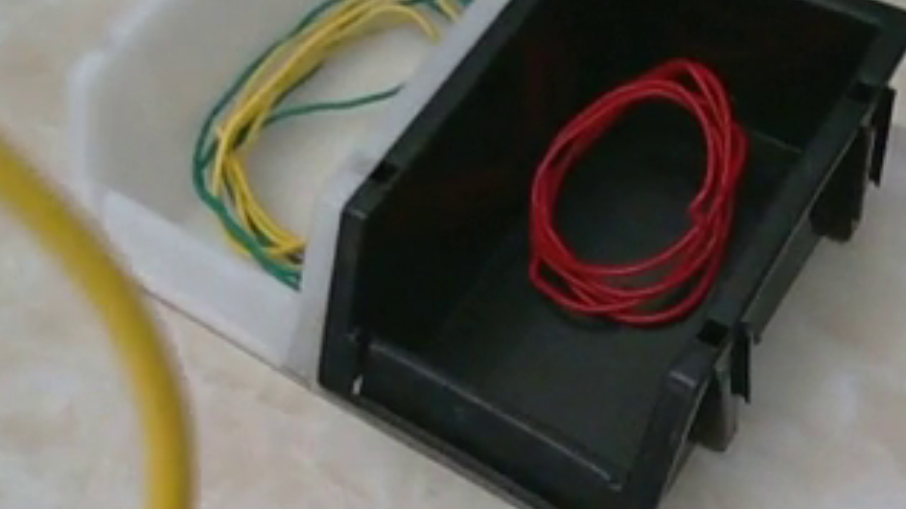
After turning this image 90 degrees to the right, is the red coil in the bottom or top half?
A: bottom
B: top
-> A
Would a small pan to the left move the red coil closer to the edge of the picture?
A: no
B: yes
-> B
